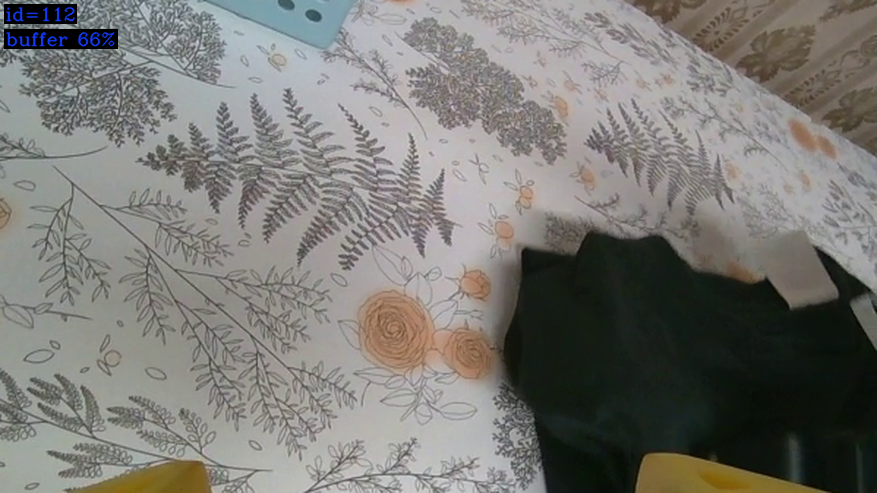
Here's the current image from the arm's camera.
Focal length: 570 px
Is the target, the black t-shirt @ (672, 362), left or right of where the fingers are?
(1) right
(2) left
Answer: 1
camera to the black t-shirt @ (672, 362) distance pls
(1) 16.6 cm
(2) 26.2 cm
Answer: 2
